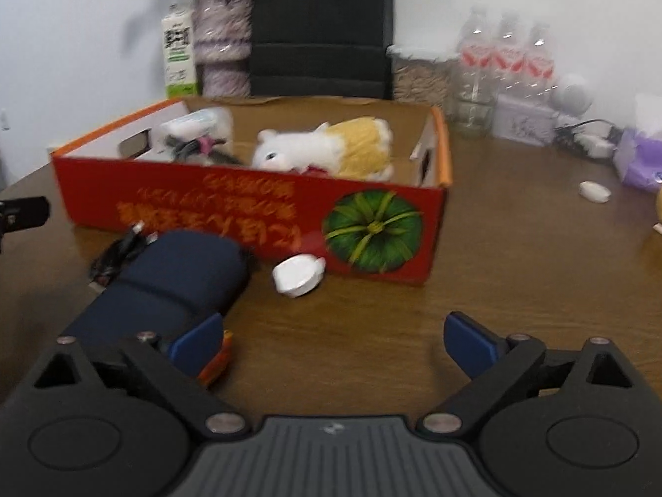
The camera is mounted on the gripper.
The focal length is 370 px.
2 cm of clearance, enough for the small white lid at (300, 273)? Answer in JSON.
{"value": false}
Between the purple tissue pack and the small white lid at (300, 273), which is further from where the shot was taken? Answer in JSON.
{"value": "purple tissue pack"}
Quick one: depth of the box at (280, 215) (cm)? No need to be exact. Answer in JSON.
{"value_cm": 23}
